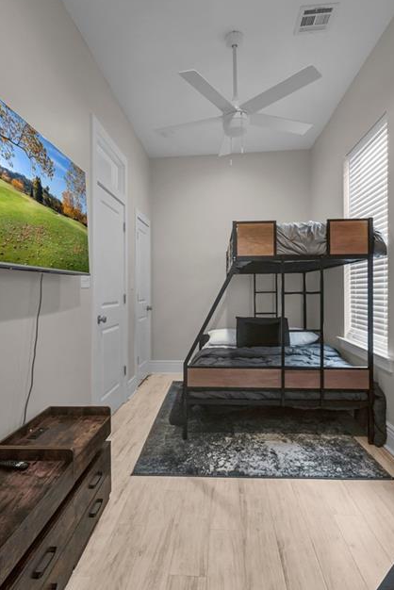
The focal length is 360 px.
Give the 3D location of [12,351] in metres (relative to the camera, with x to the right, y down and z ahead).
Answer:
(-0.86, 0.26, 1.68)

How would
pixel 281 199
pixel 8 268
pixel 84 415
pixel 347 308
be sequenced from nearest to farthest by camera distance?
pixel 8 268 < pixel 84 415 < pixel 347 308 < pixel 281 199

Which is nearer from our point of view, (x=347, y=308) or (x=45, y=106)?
(x=45, y=106)

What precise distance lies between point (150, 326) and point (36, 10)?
11.7 feet

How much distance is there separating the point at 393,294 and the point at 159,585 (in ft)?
6.99

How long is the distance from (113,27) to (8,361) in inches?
93.6

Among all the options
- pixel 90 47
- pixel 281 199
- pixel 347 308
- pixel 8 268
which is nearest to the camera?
pixel 8 268

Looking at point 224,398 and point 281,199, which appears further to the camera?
point 281,199

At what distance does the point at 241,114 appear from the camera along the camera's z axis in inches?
103

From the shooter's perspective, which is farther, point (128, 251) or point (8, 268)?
point (128, 251)

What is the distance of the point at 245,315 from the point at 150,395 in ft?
5.60

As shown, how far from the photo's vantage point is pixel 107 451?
1.87 metres

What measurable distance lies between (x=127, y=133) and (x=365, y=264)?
8.98 ft

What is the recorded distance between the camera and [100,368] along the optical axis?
2855 mm

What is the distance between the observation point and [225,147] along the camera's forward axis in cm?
315

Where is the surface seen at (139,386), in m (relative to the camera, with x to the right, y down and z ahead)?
(-0.68, 1.07, 4.19)

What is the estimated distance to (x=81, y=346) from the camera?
249cm

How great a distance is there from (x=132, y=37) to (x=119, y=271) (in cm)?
188

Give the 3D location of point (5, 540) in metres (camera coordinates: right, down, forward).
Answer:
(-0.53, 0.68, 1.00)

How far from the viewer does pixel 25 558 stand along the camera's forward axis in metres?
1.11

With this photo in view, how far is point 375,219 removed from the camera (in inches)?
112

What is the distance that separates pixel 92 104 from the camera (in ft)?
9.06

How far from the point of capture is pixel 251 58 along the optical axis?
2.84 meters
